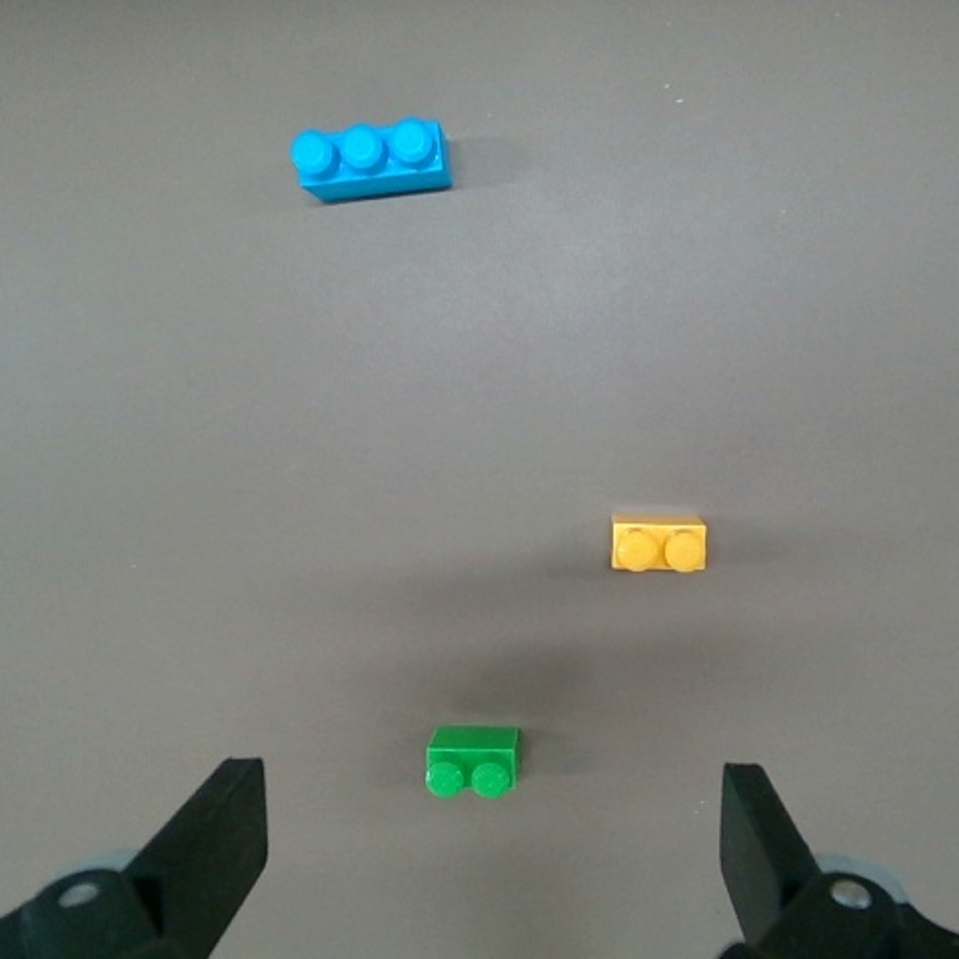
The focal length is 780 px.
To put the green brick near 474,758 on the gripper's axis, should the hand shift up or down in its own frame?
down
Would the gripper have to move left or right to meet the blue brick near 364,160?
left
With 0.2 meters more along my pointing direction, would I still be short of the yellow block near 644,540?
yep
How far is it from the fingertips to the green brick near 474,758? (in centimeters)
40.3 centimeters
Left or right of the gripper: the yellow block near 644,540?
right
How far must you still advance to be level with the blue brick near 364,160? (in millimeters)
340 millimeters
